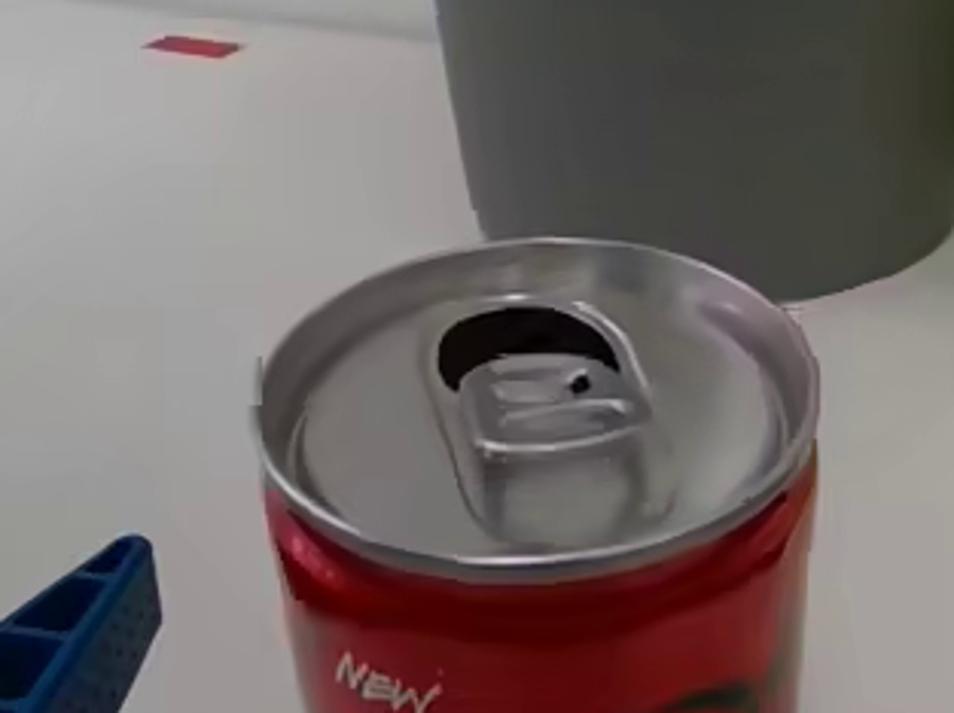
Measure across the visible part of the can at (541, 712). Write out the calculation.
Real size ≈ 4.6 cm
Edge pixels: (306, 712), (793, 712)
Apparent size = 793 − 306 = 487 px
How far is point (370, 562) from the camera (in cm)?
9.3
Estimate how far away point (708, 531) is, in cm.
9.3
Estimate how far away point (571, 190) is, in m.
0.319
